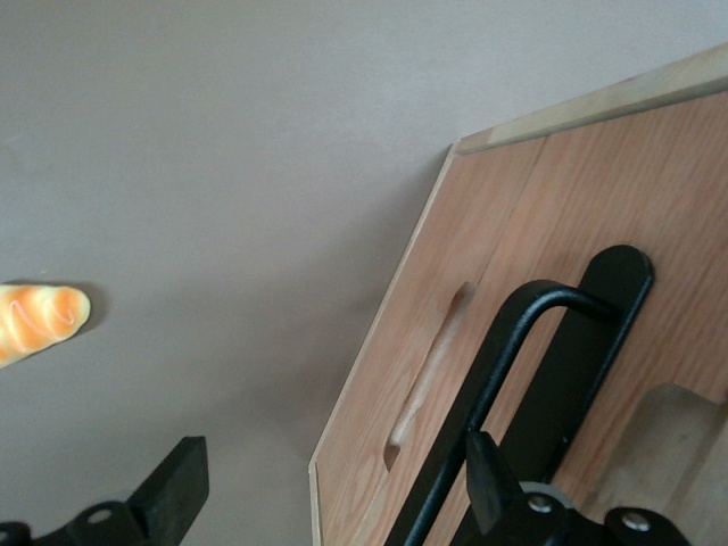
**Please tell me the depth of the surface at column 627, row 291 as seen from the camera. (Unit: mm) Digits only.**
140

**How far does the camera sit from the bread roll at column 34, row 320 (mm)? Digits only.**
325

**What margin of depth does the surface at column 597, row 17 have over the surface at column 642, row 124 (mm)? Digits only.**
206

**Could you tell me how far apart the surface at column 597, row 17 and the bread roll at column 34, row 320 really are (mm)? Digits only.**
513

